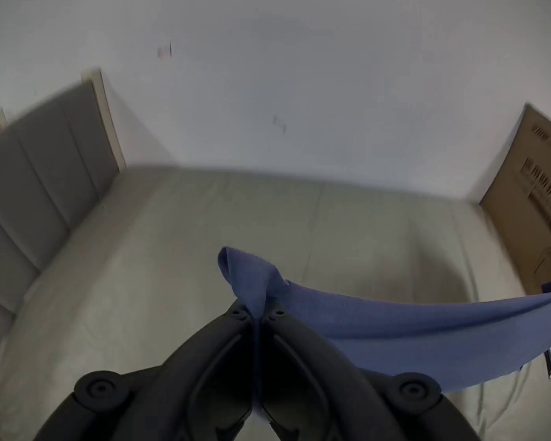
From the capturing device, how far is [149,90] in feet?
1.717

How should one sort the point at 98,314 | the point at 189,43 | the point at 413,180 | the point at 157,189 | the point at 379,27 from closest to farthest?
the point at 98,314 < the point at 379,27 < the point at 189,43 < the point at 157,189 < the point at 413,180

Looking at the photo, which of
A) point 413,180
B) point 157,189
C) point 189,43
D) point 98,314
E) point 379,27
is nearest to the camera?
point 98,314

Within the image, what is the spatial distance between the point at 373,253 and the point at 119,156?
0.883 metres

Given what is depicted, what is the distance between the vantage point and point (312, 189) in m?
0.653

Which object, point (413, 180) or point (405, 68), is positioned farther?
point (413, 180)

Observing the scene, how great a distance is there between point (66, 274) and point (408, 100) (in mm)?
1002

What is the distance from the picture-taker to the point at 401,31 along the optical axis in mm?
367

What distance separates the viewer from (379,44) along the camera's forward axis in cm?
40.6

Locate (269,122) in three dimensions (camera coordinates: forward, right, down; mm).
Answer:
(595, -15, -280)

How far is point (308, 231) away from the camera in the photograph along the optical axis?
53.5 centimetres

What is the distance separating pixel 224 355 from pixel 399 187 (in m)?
0.798

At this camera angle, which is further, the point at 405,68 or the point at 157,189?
the point at 157,189

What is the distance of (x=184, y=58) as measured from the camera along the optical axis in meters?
0.462

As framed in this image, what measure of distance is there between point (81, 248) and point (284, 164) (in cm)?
64.0

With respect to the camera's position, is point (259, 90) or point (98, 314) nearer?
point (98, 314)

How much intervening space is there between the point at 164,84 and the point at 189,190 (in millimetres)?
333

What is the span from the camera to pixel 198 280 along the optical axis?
41.9 cm

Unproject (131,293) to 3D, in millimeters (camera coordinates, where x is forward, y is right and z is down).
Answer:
(373, -285, 153)

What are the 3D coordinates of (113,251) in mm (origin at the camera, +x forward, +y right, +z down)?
(436, -381, 81)

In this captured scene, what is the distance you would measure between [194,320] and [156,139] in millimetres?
595

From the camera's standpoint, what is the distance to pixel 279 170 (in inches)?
27.92

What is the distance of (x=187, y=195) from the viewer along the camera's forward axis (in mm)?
597
